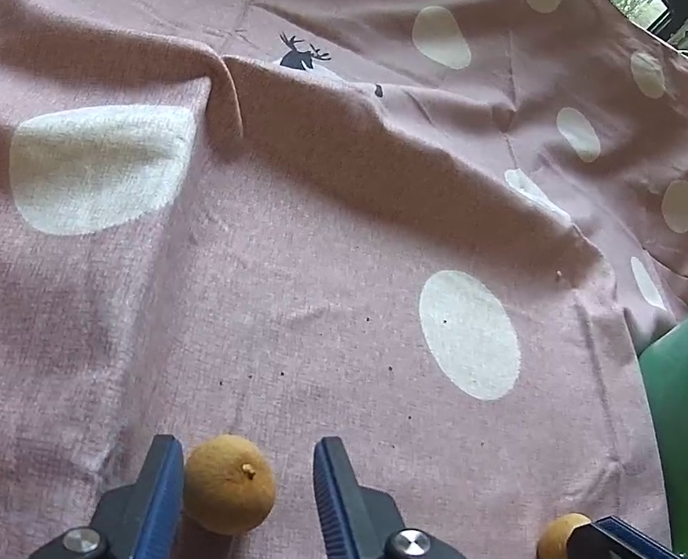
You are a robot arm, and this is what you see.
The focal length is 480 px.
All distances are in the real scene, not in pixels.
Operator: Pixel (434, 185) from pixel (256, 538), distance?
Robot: 0.190 m.
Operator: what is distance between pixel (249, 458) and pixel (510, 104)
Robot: 0.409 m.
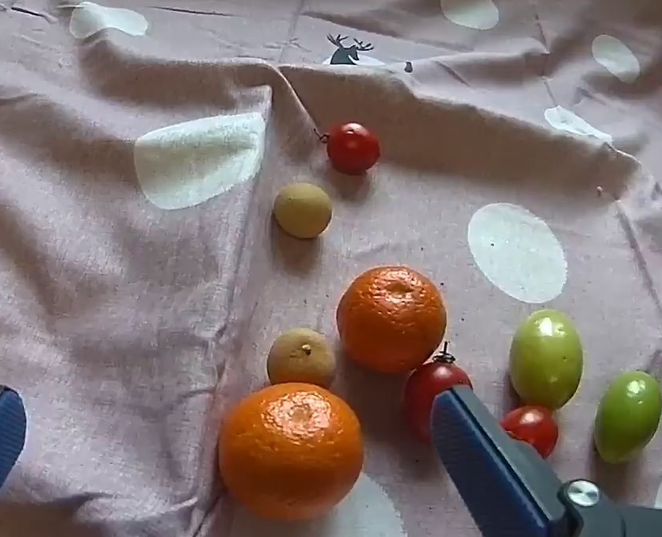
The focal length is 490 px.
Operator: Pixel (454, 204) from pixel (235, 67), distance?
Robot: 0.147 m.
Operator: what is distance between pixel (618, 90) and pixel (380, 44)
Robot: 0.286 m.
